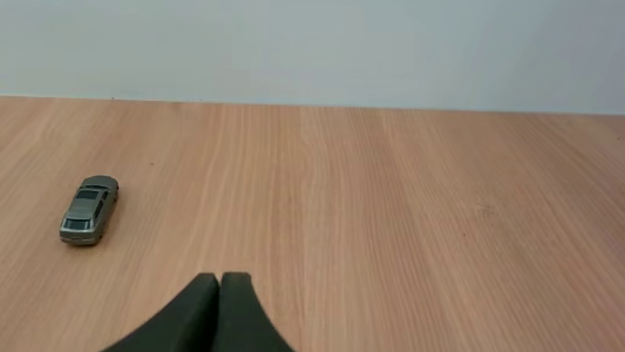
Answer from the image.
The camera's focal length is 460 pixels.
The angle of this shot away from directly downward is 54 degrees.
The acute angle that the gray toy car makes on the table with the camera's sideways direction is 87 degrees.
